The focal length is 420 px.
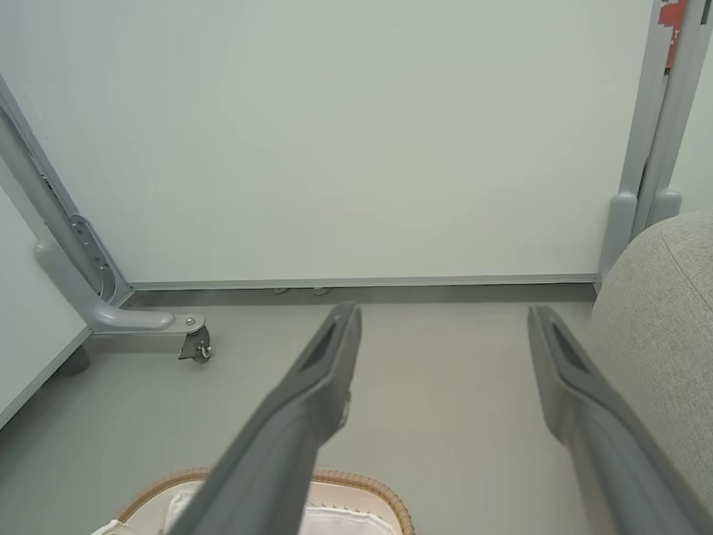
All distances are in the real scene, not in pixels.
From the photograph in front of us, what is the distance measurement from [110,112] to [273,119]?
267mm

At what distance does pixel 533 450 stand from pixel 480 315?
28.4 cm

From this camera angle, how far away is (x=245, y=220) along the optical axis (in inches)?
31.14

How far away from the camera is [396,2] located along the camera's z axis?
21.53 inches

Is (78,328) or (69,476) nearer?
(69,476)

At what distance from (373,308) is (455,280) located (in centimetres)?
18.1

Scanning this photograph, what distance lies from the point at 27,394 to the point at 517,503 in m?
0.75

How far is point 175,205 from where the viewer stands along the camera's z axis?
0.80m

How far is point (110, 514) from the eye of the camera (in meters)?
0.60

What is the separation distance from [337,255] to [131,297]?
47.8 cm

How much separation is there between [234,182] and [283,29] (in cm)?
26.0

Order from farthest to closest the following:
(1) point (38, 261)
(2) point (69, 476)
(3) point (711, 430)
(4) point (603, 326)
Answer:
(1) point (38, 261) > (2) point (69, 476) > (4) point (603, 326) > (3) point (711, 430)

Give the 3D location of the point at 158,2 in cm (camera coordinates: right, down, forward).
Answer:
(-26.6, -35.8, 61.6)

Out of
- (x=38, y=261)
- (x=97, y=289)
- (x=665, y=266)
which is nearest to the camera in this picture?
(x=665, y=266)

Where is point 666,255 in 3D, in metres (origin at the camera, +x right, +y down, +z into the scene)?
(0.274, -0.011, 0.332)

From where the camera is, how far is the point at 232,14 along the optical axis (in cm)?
60.4

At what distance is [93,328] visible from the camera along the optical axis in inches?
32.55

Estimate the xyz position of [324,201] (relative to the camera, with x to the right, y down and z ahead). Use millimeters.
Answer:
(-50, -111, 735)

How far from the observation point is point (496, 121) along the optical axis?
1.953 ft

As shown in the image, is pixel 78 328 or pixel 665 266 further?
pixel 78 328

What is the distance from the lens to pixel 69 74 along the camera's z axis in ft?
2.31

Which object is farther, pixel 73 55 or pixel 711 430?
pixel 73 55

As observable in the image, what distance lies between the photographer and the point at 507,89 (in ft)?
1.87
